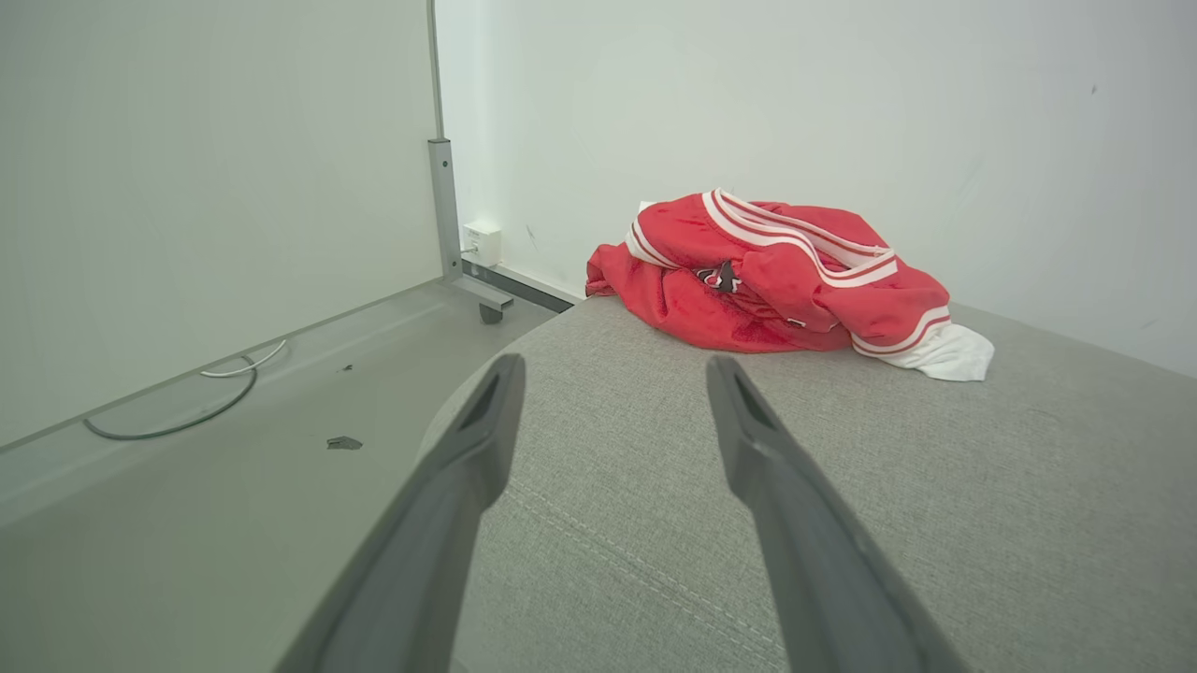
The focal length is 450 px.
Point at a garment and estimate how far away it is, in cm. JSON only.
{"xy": [758, 277], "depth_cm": 32.8}
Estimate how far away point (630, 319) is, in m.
0.410
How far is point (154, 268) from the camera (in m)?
0.616
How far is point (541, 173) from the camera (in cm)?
95.7
